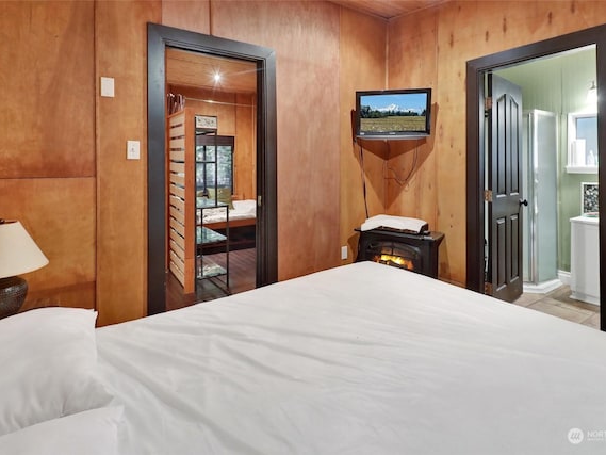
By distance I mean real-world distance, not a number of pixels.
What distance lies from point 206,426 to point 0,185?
2003 mm

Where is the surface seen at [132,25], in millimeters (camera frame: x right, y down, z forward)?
(-1110, -1318, 2547)

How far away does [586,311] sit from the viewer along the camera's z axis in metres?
3.54

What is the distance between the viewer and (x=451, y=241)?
3.71m

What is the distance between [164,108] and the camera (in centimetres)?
270

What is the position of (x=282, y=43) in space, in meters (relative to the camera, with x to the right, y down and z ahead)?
(-0.17, -1.55, 3.29)

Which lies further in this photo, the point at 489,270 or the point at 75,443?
the point at 489,270

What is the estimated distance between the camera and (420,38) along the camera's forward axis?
3.81m

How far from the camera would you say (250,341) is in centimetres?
140

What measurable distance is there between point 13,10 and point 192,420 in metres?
2.45

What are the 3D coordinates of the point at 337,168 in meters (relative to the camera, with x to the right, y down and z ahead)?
(0.33, -0.56, 3.76)

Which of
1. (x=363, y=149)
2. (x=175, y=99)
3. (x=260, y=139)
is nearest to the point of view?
(x=260, y=139)

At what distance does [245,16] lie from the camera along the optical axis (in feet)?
9.99

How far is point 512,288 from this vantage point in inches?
149

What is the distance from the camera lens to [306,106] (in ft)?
11.4

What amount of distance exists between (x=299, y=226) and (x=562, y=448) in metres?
2.77

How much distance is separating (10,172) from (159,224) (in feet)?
2.86

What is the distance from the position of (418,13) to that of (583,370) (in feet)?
12.1

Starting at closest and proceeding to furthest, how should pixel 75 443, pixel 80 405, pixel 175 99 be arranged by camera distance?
pixel 75 443 → pixel 80 405 → pixel 175 99

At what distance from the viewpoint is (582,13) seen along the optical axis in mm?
2713

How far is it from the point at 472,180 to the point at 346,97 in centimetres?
142

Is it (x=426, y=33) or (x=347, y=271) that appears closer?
(x=347, y=271)

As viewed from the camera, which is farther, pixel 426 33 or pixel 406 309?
pixel 426 33
